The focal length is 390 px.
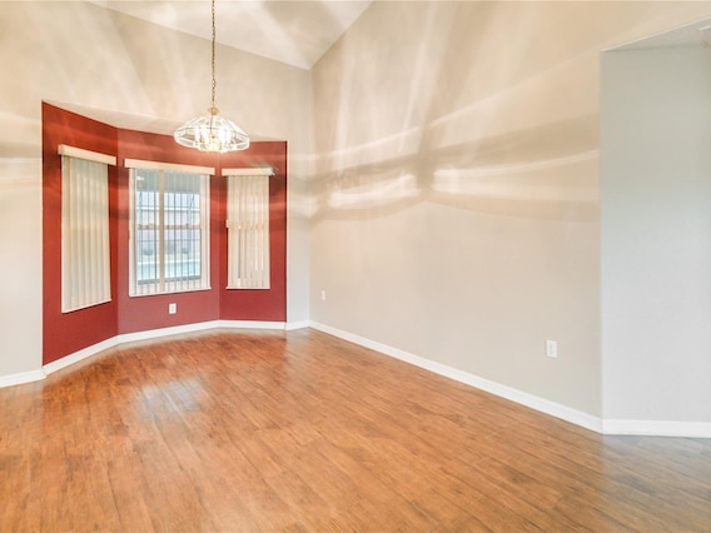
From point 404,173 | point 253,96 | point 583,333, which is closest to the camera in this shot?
point 583,333

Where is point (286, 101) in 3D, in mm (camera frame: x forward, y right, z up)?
(5662, -999, 2383)

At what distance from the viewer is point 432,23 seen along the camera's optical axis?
382 centimetres

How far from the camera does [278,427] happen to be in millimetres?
2839

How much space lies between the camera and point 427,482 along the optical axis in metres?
2.16

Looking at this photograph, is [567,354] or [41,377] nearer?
[567,354]

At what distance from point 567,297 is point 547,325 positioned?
28 cm

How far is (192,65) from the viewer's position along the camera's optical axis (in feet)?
16.1

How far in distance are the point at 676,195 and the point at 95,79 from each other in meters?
5.42

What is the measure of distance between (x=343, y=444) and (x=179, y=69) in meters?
4.70

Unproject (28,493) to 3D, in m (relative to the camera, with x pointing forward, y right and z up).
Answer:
(2.14, -1.74, -1.21)

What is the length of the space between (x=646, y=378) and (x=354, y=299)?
3.21 m

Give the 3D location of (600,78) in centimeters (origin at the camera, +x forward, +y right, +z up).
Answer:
(261, 169, 130)

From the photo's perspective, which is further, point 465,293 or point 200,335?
point 200,335

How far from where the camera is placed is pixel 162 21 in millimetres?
4597

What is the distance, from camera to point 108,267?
493 cm

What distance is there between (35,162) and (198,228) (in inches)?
79.7

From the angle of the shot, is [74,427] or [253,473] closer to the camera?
[253,473]

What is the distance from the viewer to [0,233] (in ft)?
12.0

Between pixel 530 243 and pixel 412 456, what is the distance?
6.04 ft

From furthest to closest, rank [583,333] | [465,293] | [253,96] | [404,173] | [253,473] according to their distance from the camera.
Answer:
[253,96] > [404,173] > [465,293] > [583,333] > [253,473]

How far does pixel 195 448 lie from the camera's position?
2575mm

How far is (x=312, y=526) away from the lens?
1849 mm
